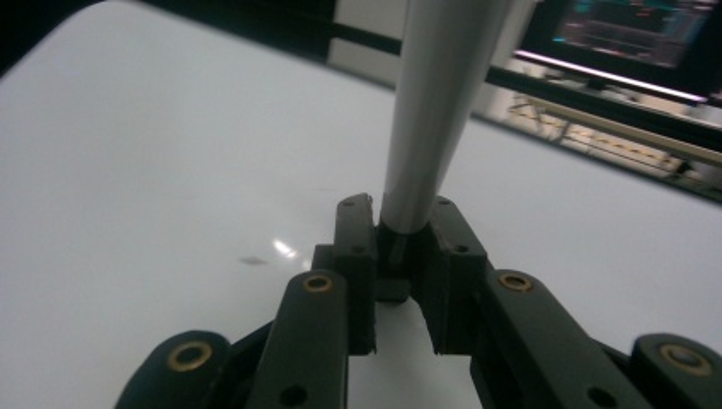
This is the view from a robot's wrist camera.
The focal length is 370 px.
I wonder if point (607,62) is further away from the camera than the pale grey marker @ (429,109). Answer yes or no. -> yes
